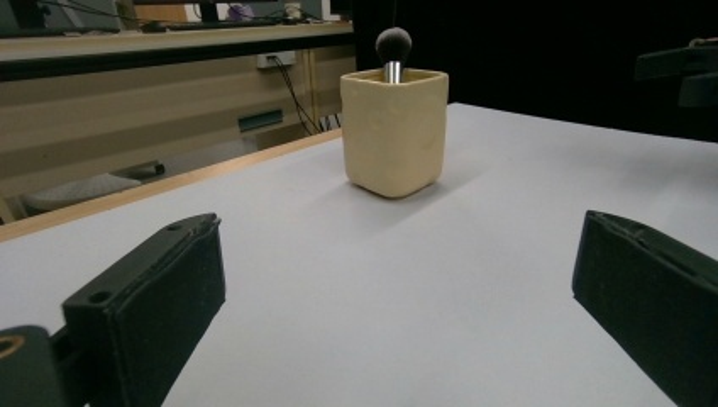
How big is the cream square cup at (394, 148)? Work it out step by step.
Real size ≈ 10.3 cm
Edges: (394, 83), (394, 197)
Size in the image = 197 − 83 = 114 px
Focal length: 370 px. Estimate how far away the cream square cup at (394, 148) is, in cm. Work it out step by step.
Distance from the camera = focal length × real size ÷ size in the image = 370 × 10.3 ÷ 114 = 33.4 cm
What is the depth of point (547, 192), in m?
0.364
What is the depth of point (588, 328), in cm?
20.7
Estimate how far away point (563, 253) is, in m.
0.271
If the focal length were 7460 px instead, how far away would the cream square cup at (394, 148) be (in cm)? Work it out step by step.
Distance from the camera = focal length × real size ÷ size in the image = 7460 × 10.3 ÷ 114 = 674.0 cm
